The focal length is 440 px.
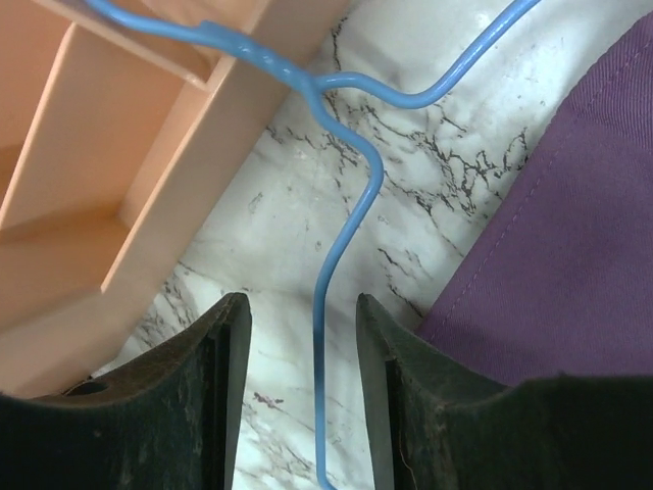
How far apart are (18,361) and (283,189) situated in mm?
104

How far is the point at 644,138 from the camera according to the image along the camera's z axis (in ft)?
0.38

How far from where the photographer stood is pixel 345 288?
0.17 meters

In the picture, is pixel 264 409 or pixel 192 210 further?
pixel 264 409

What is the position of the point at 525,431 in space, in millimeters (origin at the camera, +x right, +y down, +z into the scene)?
(17, 16, 37)

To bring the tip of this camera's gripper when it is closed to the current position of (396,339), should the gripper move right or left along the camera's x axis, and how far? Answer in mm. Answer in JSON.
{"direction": "right", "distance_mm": 24}

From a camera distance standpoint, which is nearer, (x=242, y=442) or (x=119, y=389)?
(x=119, y=389)

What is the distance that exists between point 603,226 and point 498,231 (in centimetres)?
2.8

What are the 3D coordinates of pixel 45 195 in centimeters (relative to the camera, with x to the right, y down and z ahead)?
(-8.8, -1.5, 13.5)

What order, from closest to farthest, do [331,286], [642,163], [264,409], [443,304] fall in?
1. [642,163]
2. [443,304]
3. [331,286]
4. [264,409]

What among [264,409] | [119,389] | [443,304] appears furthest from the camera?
[264,409]

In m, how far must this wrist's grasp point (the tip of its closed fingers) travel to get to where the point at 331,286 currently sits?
0.02

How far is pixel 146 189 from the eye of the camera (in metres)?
0.17

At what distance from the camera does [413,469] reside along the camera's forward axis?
0.07 metres

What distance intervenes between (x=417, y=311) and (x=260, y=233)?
6.6 cm

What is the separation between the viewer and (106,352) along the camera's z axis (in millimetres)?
201

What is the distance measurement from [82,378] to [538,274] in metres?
0.20

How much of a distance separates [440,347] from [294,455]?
0.09 metres

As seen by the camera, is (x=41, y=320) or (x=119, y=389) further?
(x=41, y=320)

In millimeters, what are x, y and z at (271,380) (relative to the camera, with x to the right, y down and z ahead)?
(-24, 58, 189)

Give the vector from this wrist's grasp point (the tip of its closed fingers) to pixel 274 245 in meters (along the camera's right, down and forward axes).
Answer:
(-0.012, -0.020, 0.023)

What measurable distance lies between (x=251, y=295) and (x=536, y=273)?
0.348ft

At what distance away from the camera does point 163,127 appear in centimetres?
16.0

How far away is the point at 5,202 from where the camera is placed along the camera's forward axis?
0.415 ft

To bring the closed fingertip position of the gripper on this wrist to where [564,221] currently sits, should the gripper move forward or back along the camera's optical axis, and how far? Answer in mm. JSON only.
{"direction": "back", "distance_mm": 21}

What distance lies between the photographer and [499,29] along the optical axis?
4.87 inches

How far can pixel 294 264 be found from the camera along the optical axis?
17.1 cm
